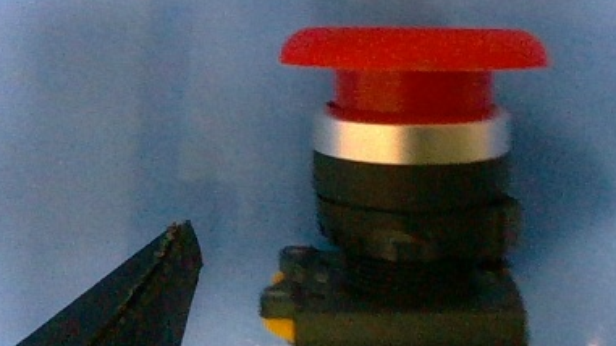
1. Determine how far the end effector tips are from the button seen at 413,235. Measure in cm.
1.2
